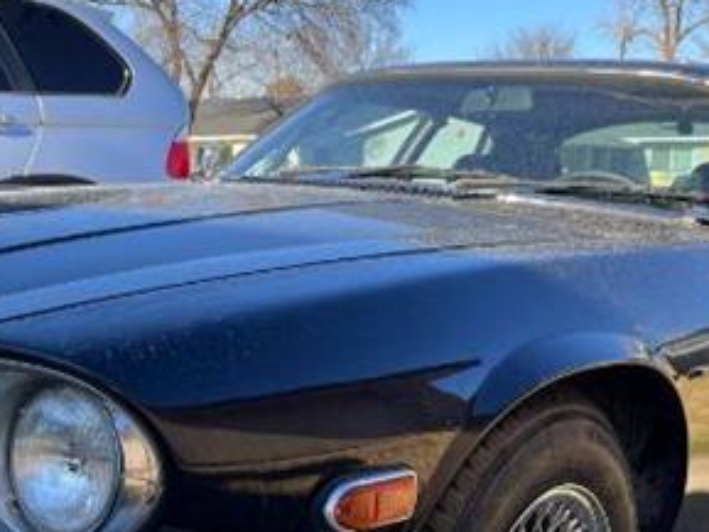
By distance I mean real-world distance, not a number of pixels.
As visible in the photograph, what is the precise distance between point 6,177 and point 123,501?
444cm

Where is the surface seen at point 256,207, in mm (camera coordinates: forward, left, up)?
(2708, 206, 122)

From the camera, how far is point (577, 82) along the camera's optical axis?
348 centimetres

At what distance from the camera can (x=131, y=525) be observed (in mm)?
1578

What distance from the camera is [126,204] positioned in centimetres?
272

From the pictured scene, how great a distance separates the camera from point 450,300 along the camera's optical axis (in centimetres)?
199

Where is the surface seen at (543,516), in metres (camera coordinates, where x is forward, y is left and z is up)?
(2.23, -0.32, -0.43)

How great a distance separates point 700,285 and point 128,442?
1.48m

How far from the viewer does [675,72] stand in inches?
136

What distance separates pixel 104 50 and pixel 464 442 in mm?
4791

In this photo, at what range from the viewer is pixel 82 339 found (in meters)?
1.61

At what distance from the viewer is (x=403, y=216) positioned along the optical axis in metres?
2.61

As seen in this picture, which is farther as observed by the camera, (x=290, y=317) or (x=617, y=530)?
(x=617, y=530)

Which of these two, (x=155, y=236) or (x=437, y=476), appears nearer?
(x=437, y=476)

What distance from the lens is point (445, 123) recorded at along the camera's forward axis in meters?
3.52

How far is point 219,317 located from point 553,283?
2.35ft

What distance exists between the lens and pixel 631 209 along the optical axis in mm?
3022

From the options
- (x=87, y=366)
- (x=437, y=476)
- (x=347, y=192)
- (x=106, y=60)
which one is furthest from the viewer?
(x=106, y=60)

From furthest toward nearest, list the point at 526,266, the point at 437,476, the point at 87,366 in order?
the point at 526,266 → the point at 437,476 → the point at 87,366

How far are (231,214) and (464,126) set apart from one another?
43.6 inches

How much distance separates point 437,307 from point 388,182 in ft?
4.27

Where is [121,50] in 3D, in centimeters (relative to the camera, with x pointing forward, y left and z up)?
(638, 115, 106)

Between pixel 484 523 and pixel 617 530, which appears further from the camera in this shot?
pixel 617 530
